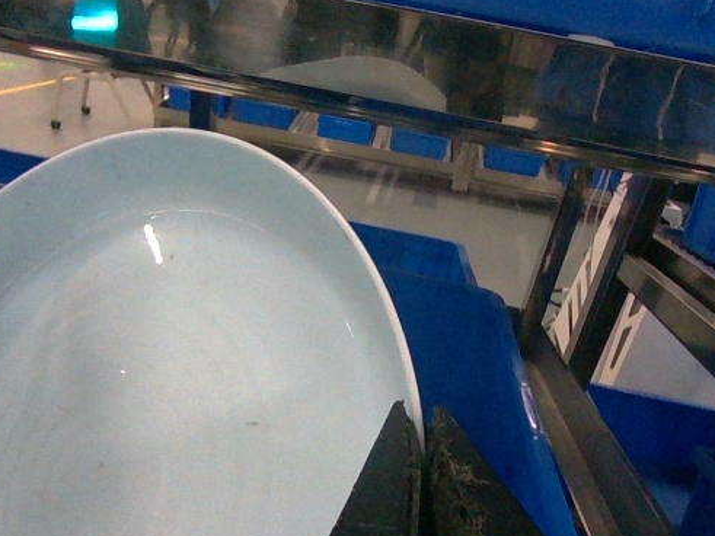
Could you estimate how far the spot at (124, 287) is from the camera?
~16.1 cm.
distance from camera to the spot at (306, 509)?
~11.8 cm.
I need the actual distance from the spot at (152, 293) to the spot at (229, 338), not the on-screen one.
~2.9 cm.
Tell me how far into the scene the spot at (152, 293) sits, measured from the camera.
~15.8 cm.
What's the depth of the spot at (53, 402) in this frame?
~15.8 cm.
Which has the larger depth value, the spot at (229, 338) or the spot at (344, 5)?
The spot at (344, 5).
